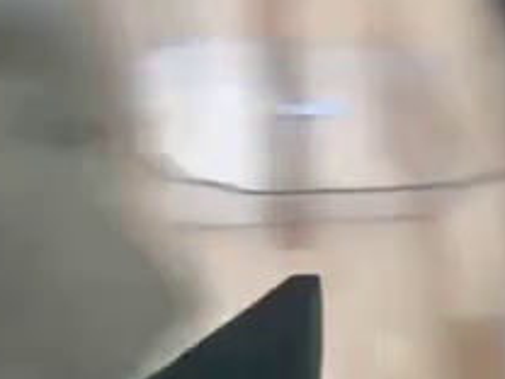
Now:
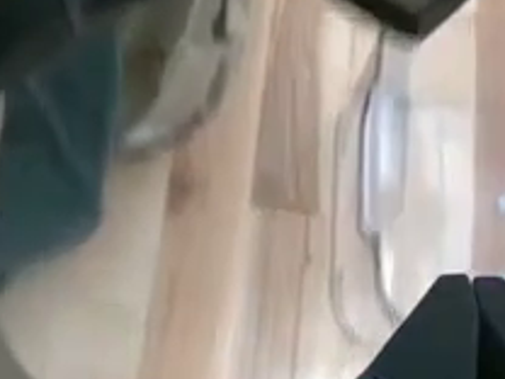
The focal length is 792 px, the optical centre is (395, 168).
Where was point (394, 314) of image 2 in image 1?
[199, 198]
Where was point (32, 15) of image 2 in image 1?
moved
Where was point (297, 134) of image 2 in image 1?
[100, 70]
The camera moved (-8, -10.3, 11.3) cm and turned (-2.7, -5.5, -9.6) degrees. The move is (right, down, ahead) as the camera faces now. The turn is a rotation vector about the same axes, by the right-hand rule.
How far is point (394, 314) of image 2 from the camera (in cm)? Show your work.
Same point in image 1: (199, 198)
Lens distortion: small
With the camera's turn undone = (199, 198) rotated by (2.7, 5.5, 9.6) degrees = (279, 134)
Disparity in y = 134 - 314 = -180 px
Pixels from centre = 134 - 168 = -34 px
Depth = (focal length * move down - pixels from centre * move ahead) / disparity = (792 * (-10.3) - (-34) * 11.3) / (-180) = (-8157.6 - (-384.2)) / (-180) = -7773.4 / (-180) = 43.2 cm
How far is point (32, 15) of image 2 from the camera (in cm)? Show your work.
Same point in image 1: it moved, so can't triangulate
Depth by eye ~ 17.8 cm
